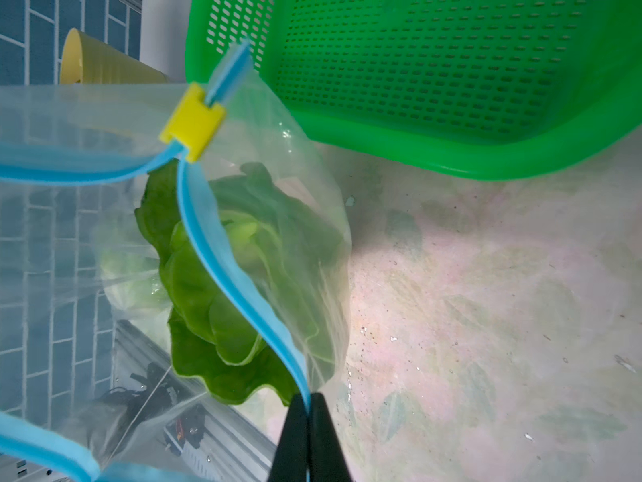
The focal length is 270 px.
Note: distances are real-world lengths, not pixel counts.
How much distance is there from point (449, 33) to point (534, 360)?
0.827 feet

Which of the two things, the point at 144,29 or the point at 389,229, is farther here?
the point at 144,29

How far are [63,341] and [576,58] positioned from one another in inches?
36.99

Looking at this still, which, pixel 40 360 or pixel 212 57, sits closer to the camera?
pixel 212 57

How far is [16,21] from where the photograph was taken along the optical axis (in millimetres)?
472

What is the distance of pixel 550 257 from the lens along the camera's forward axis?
206mm

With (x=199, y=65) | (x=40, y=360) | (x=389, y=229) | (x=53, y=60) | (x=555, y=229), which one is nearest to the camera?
(x=555, y=229)

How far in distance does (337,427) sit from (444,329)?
0.522 feet

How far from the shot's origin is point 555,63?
205 mm

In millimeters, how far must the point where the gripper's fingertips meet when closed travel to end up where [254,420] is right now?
345

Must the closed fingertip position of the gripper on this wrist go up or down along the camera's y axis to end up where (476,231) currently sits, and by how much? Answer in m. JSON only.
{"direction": "up", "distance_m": 0.061}

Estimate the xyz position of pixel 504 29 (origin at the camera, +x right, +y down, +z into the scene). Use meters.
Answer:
(0.138, -0.150, 0.222)

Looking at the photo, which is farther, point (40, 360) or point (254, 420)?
point (40, 360)

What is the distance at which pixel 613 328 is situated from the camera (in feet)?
0.62

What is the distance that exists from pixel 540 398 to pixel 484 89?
0.22 m

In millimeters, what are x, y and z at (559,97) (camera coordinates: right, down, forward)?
(164, -93, 204)

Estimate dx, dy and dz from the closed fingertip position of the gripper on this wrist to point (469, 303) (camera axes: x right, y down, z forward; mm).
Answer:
(127, -6, 139)

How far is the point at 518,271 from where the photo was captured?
0.21 metres

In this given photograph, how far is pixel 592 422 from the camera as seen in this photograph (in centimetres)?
19.2

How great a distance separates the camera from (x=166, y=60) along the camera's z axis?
1.695 feet

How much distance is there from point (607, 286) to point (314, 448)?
22.5 cm

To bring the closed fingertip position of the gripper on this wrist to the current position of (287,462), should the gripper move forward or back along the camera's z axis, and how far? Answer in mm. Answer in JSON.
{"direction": "back", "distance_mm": 30}

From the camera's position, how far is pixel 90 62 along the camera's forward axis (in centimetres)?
33.5

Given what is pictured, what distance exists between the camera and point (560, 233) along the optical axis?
0.20m

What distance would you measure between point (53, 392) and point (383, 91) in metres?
0.89

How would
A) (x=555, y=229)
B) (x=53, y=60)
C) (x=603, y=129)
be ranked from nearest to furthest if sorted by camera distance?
(x=603, y=129), (x=555, y=229), (x=53, y=60)

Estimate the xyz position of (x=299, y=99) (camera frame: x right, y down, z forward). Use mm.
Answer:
(-28, -159, 331)
